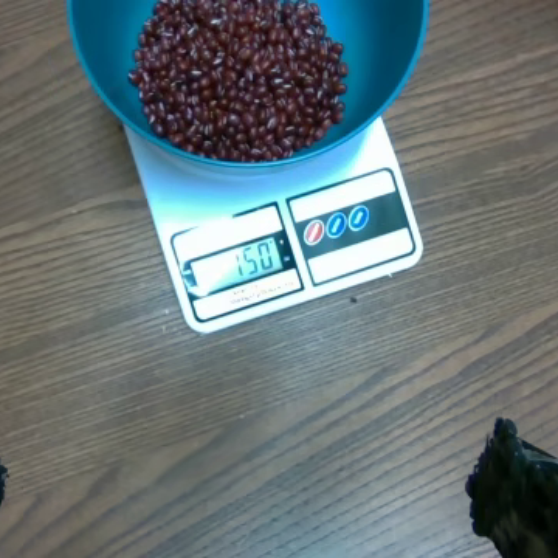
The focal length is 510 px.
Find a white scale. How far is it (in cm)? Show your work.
Position in the image: (279, 234)
Edges: (158, 233), (396, 161)
Size in pixels = √((396 - 158)² + (233 - 161)²) = 249 px
Actual size ≈ 15.1 cm
Distance from the camera = focal length · actual size / size in pixels = 510 · 15.1 / 249 = 30.9 cm
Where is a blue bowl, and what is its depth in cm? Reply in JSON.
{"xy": [378, 25], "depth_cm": 27.2}
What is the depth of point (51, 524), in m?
0.303
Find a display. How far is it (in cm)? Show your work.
Position in the image: (248, 262)
Edges: (196, 279), (278, 252)
Size in pixels = √((278 - 196)² + (279 - 252)²) = 86 px
Actual size ≈ 5.2 cm
Distance from the camera = focal length · actual size / size in pixels = 510 · 5.2 / 86 = 30.8 cm
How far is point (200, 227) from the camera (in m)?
0.302
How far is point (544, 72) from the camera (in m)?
0.337
